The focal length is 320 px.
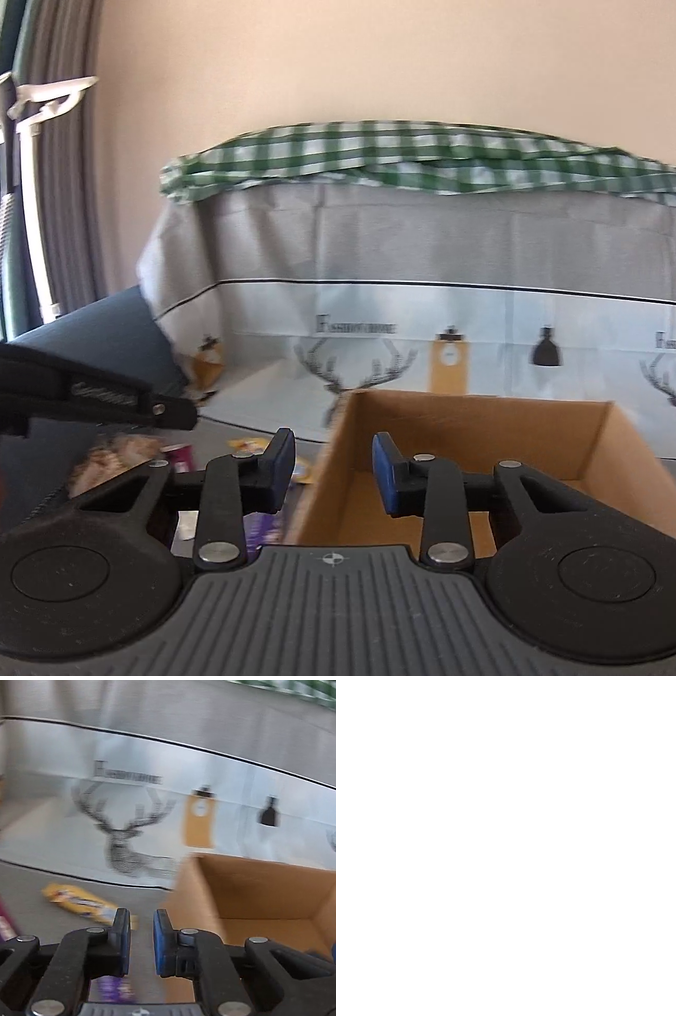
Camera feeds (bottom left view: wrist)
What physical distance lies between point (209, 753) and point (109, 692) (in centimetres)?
21.8

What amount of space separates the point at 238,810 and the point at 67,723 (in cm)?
37.1

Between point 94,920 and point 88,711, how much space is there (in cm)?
34.1

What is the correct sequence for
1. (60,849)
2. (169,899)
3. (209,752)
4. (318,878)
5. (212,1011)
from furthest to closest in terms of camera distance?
(209,752), (60,849), (318,878), (169,899), (212,1011)

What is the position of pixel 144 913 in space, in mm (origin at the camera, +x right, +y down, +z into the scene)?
(-31, 88, 422)

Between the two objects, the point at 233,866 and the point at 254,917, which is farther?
the point at 254,917

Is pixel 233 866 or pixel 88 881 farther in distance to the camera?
pixel 88 881

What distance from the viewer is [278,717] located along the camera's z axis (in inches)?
23.33

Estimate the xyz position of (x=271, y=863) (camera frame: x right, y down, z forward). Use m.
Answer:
(0.130, 0.020, 0.384)

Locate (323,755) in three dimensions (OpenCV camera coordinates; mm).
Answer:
(366, -210, 656)

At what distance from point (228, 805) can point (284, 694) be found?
267 millimetres

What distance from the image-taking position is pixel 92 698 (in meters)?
0.484

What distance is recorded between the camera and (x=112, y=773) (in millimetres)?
544

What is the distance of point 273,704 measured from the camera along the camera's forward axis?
0.578 meters

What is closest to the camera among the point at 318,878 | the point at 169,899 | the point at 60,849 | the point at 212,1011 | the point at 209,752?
the point at 212,1011

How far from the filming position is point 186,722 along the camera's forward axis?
0.550 meters

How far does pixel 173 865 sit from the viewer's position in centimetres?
52.6

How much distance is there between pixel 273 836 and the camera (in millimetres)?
669

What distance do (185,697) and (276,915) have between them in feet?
1.313

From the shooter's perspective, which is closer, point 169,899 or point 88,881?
point 169,899

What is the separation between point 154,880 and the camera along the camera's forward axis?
48.1 cm

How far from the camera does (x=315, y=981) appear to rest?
0.069 m

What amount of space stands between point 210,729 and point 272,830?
0.843ft
